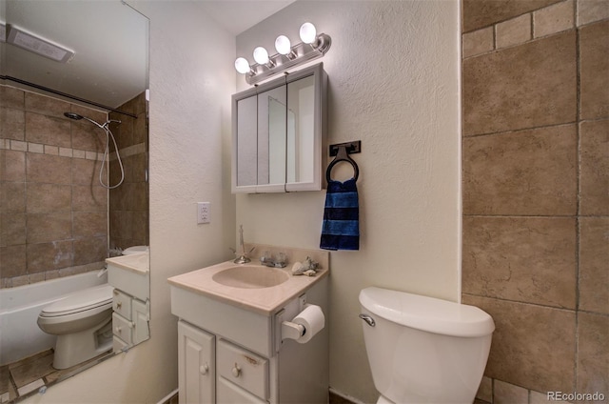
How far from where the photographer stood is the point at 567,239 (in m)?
0.72

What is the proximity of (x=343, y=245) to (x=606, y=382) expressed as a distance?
93 centimetres

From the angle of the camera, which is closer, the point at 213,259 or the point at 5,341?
the point at 5,341

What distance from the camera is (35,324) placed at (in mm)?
791

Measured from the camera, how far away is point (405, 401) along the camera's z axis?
79cm

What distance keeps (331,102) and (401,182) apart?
1.87 ft

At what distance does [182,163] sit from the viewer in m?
1.23

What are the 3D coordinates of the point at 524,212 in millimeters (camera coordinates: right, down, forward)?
(787, 39, 776)

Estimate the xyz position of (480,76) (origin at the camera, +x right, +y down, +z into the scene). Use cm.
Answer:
(68, -48, 84)

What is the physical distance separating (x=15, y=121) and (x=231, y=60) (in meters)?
1.16

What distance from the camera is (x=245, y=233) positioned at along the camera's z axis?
58.2 inches

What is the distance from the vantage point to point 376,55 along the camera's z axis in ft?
3.50

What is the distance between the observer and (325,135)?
1170 millimetres

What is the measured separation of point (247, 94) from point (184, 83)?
1.16 feet

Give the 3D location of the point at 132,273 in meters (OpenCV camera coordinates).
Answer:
(-0.82, 0.34, 1.04)

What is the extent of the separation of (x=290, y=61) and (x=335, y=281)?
1.26 metres

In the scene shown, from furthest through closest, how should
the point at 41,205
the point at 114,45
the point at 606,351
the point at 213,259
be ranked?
1. the point at 213,259
2. the point at 114,45
3. the point at 41,205
4. the point at 606,351

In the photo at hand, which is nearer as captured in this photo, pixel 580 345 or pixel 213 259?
pixel 580 345

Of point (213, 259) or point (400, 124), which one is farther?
point (213, 259)

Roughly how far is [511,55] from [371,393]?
157cm

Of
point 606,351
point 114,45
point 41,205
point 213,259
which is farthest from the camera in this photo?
point 213,259

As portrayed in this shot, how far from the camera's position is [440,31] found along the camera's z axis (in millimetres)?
927

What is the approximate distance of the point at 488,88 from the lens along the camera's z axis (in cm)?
83
